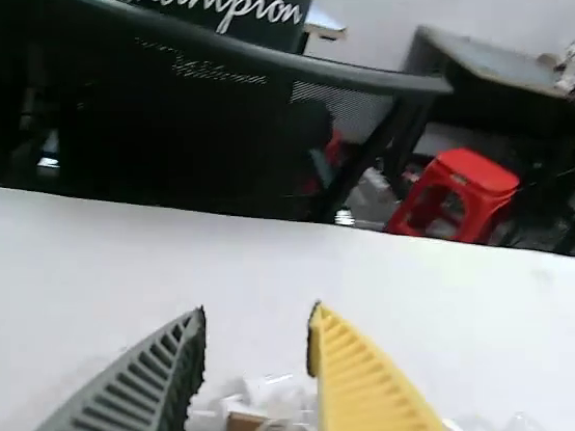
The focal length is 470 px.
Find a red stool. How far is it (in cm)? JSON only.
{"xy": [456, 188], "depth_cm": 155.6}
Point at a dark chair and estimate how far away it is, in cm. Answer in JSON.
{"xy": [200, 84], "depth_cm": 51.2}
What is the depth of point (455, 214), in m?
1.852
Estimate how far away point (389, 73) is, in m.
0.494
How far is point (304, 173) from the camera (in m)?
0.673
